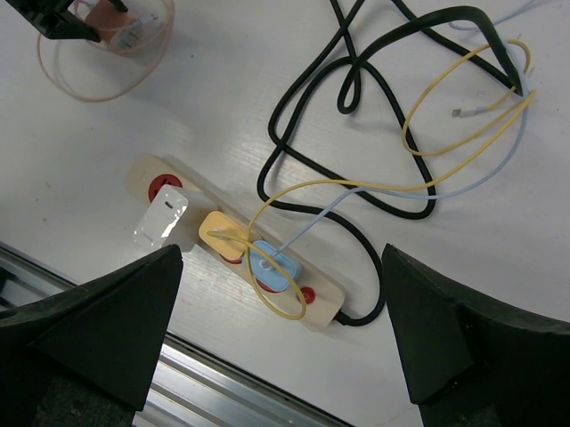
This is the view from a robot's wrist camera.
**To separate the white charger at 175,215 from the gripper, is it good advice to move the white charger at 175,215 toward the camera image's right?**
no

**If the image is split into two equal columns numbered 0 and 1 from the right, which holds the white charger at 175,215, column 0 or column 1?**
column 1

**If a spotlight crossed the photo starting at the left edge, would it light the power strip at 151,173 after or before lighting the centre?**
before

